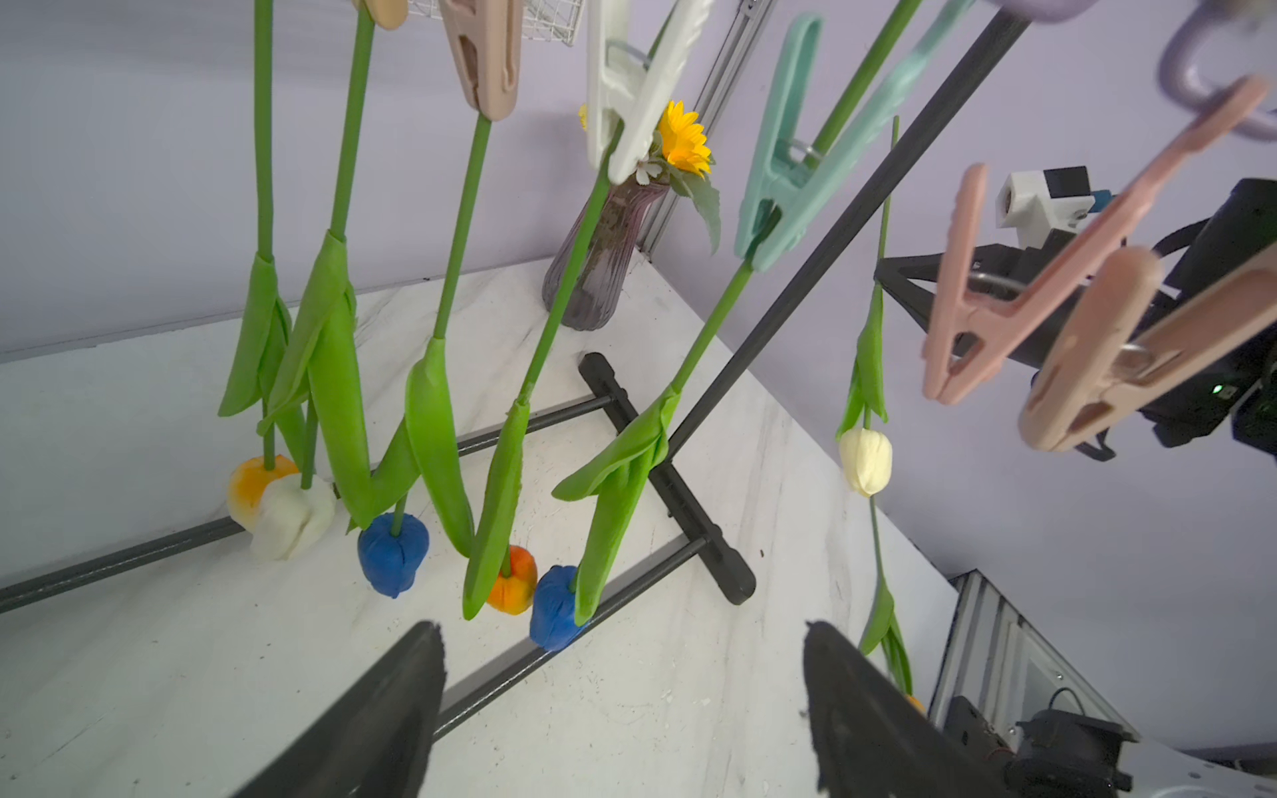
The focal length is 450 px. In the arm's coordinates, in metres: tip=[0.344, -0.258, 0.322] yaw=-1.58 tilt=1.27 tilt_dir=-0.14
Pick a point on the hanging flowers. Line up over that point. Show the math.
Hanging flowers: at (427, 415)
Going straight down, the gripper lands at: (454, 791)
Error right in the image ≈ -0.067 m
Error up in the image ≈ 0.111 m
Image right, in the arm's axes = (cos(yaw), sin(yaw)) = (cos(-1.58), sin(-1.58)) = (-0.009, -1.000)
Image up, in the arm's axes = (-sin(yaw), cos(yaw)) = (1.000, -0.009)
Move = error right × image right + error up × image up = -0.067 × (-0.009, -1.000) + 0.111 × (1.000, -0.009) = (0.112, 0.066) m
Goal = tip + move = (0.344, -0.258) + (0.112, 0.066) = (0.456, -0.192) m
Distance to move = √(0.112² + 0.066²) = 0.130 m
Lined up before the move (within 0.02 m)? 0.130 ≥ 0.02, so no
